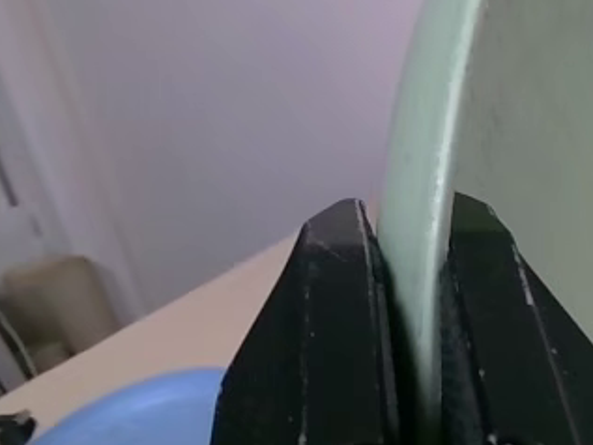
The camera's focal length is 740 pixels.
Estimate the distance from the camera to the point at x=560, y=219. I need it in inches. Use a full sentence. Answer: Measured from the camera, the point at x=560, y=219 is 5.3 in away.
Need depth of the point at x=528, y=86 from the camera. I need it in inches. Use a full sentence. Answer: From where the picture was taken, the point at x=528, y=86 is about 5.0 in away.
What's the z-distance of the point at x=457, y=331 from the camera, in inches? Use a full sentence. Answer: Relative to the camera, the point at x=457, y=331 sits at a depth of 2.6 in.
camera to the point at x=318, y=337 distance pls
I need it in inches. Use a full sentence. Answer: By my estimate, the point at x=318, y=337 is 2.6 in from the camera.
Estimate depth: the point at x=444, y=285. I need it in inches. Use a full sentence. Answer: The point at x=444, y=285 is at a depth of 2.8 in.
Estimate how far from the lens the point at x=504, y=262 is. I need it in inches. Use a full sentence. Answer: In this image, the depth of the point at x=504, y=262 is roughly 2.8 in.
